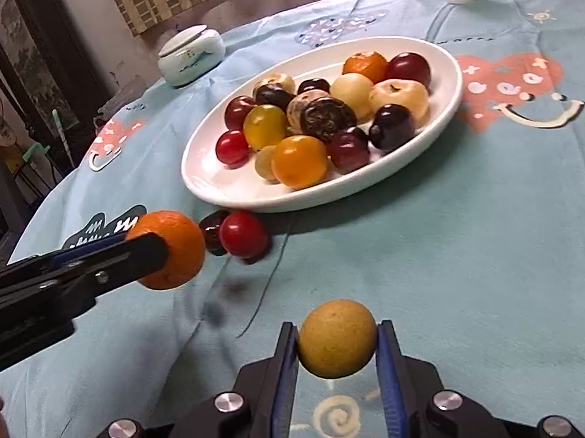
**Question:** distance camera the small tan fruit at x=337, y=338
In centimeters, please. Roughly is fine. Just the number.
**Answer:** 11

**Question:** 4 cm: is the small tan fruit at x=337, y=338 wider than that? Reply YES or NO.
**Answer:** NO

